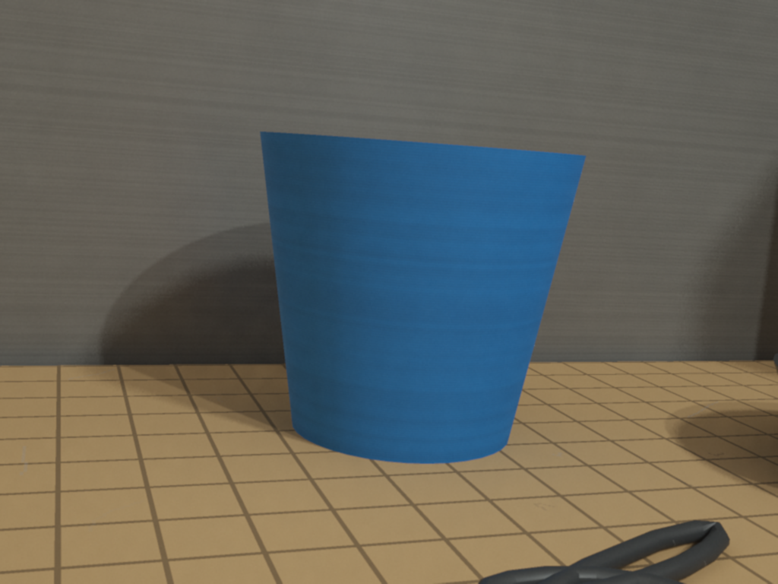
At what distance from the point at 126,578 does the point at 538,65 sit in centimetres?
25.3

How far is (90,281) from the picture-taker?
311 millimetres

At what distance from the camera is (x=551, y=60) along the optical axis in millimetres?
352

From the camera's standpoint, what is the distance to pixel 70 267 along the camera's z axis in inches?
12.12

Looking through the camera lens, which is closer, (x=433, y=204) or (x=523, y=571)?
(x=523, y=571)

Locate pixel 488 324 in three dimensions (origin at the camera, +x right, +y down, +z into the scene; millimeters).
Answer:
(24, 8, 225)

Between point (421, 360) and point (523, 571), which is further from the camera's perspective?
point (421, 360)

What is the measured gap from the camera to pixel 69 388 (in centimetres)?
27.5

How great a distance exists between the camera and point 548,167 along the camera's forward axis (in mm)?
219

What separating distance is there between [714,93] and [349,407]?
0.232 m

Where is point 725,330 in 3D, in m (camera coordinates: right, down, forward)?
(0.144, 0.016, 0.400)

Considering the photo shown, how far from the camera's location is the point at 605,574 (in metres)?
0.168

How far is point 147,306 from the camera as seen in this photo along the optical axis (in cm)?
31.8

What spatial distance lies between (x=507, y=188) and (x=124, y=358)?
0.537 ft

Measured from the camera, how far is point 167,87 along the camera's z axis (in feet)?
1.012

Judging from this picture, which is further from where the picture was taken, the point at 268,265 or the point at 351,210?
the point at 268,265

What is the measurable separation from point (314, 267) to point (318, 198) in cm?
1.7
